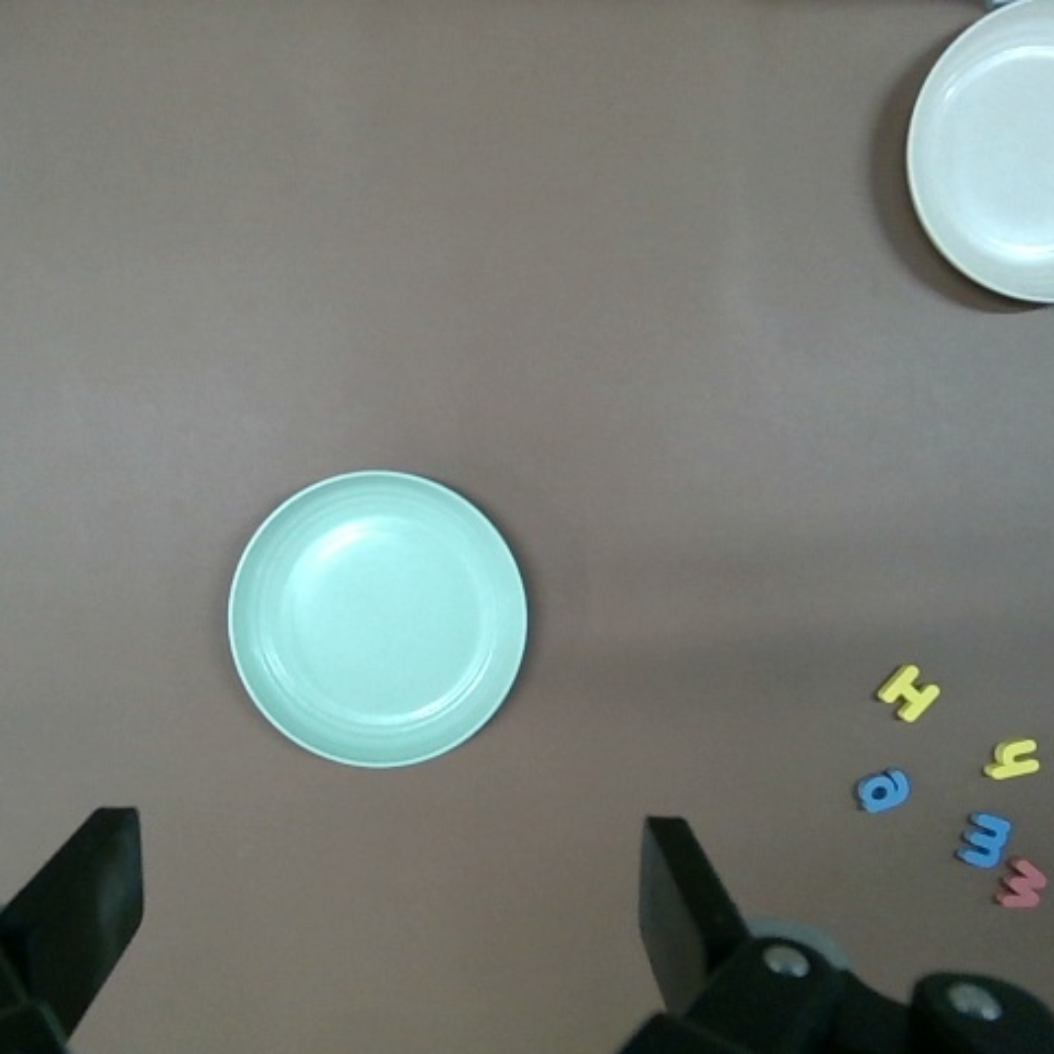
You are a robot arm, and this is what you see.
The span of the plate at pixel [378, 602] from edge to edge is 19.9 centimetres.
